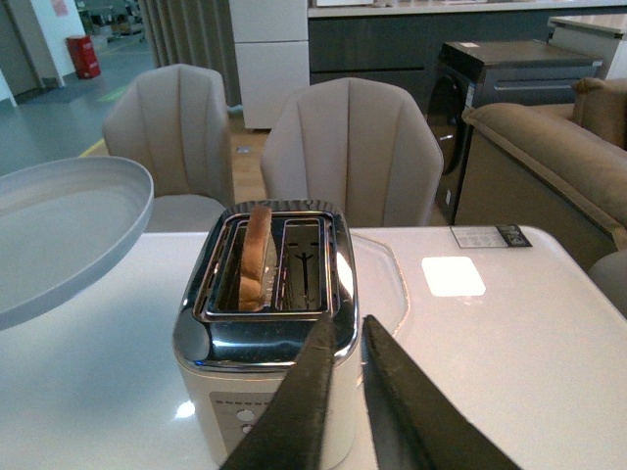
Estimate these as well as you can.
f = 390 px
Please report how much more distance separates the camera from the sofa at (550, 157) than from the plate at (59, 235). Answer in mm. 869 millimeters
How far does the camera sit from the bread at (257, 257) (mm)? 335 millimeters
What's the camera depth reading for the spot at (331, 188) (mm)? 1166 millimeters
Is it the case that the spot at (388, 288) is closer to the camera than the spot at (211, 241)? Nope
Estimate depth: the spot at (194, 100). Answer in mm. 1343 millimeters
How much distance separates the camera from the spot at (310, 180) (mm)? 1135 millimeters
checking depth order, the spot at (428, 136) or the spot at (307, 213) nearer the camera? The spot at (307, 213)
